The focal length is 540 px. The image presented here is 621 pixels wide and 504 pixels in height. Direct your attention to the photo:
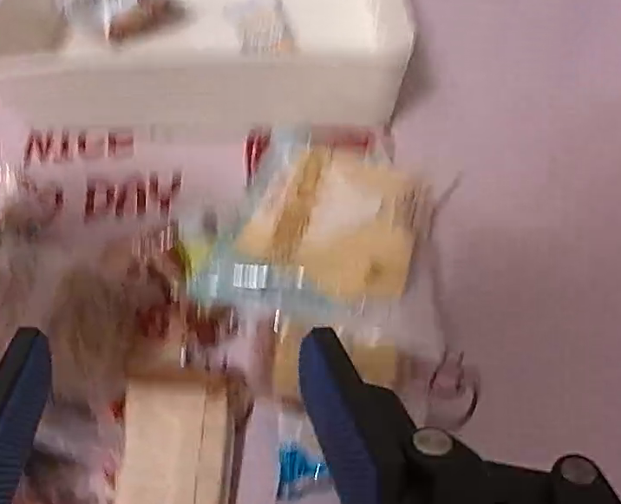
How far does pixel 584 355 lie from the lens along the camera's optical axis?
30.8 centimetres

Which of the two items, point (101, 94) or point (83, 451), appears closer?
point (83, 451)

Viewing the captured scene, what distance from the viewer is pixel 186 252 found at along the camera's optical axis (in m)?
0.307

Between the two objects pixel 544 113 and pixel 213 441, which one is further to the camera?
pixel 544 113

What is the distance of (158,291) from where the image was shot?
1.047 ft

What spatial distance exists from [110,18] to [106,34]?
0.065 ft

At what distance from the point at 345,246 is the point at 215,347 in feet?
0.318

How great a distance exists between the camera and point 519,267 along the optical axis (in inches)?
13.21

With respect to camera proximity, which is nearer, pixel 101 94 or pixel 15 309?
pixel 15 309

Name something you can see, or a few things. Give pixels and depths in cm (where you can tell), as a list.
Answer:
- tan bar [173,487]: 24.5 cm
- white tray [382,10]
- pale biscuit pack [338,236]: 28.4 cm

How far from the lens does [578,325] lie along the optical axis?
317 mm

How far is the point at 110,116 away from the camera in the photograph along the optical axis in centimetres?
35.3

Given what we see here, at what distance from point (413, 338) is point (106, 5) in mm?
354

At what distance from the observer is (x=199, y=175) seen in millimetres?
363

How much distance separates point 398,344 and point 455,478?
0.185m

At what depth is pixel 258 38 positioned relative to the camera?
0.414 meters

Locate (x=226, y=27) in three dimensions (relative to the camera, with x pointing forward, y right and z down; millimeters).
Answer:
(438, -68, -199)

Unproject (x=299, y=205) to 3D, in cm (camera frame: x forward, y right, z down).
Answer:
(30.4, -0.6, -2.7)
